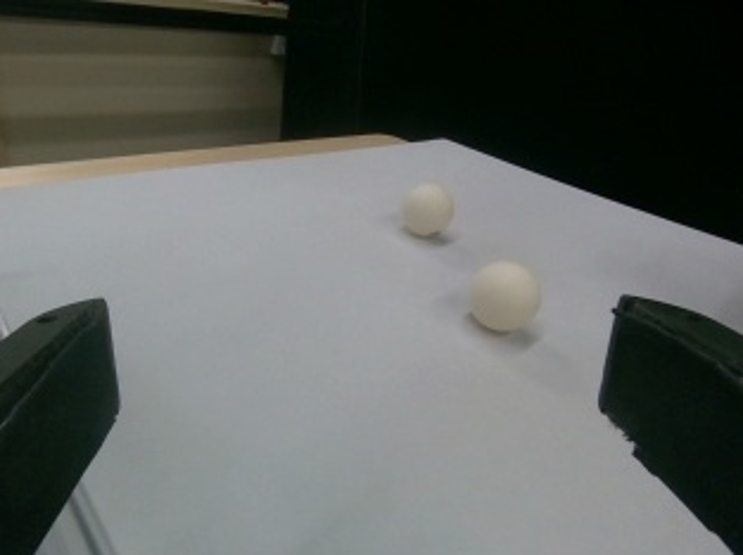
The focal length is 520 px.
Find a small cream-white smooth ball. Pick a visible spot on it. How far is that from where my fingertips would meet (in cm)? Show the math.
Where the fingertips would meet: pixel (350, 319), depth ≈ 11.4 cm
Small cream-white smooth ball: pixel (506, 288), depth ≈ 27.9 cm
Forward = object depth − fingertip depth = 27.9 − 11.4 = 16.5 cm
Right of the fingertips ≈ 9.9 cm
Down from the fingertips ≈ -0.6 cm
Total distance = √(forward² + right² + down²) = √(16.5² + 9.9² + (-0.6)²) = 19.3 cm
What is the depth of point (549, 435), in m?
0.23
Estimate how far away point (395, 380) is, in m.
0.25
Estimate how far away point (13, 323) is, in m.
0.25
